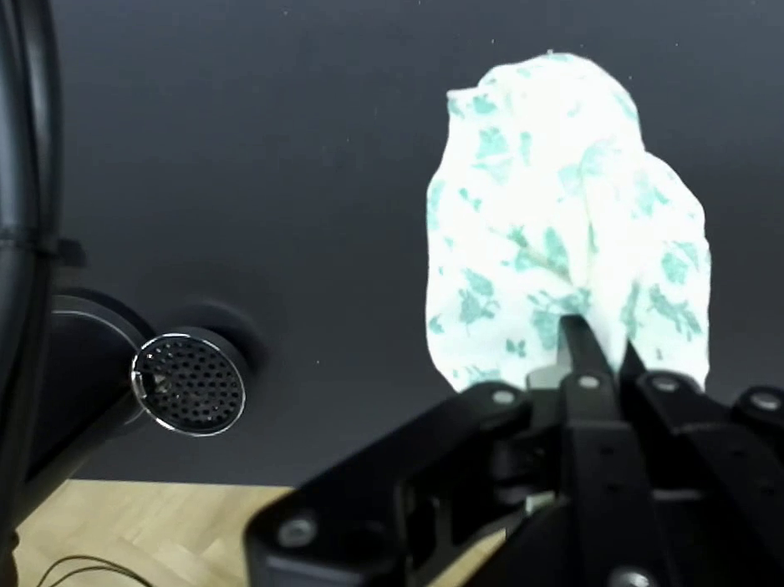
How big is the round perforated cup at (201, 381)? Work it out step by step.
True size ≈ 9.0 cm
Edge pixels: (131, 377), (244, 385)
Size in pixels = √((244 − 131)² + (385 − 377)²) = 113 px
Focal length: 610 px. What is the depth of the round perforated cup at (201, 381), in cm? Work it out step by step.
Distance from the camera = focal length × true size ÷ size in pixels = 610 × 9.0 ÷ 113 = 48.6 cm
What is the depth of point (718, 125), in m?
0.416
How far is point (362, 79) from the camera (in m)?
0.416
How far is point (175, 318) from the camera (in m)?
0.492
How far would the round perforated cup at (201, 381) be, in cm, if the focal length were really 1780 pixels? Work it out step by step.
Distance from the camera = focal length × true size ÷ size in pixels = 1780 × 9.0 ÷ 113 = 141.8 cm
